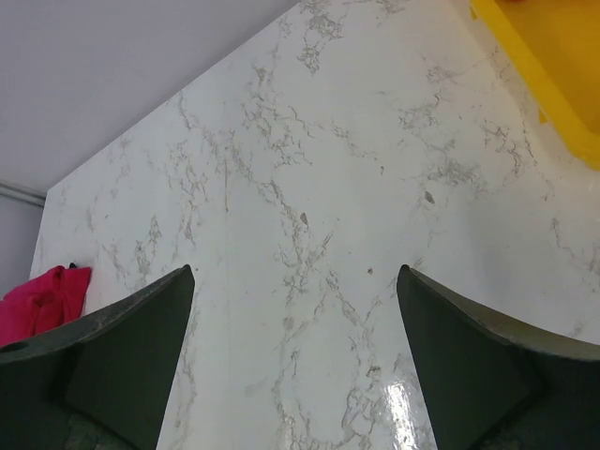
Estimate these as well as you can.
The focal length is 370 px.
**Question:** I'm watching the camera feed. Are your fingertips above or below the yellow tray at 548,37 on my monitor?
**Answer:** below

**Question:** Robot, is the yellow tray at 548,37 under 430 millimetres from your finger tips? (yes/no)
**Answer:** yes

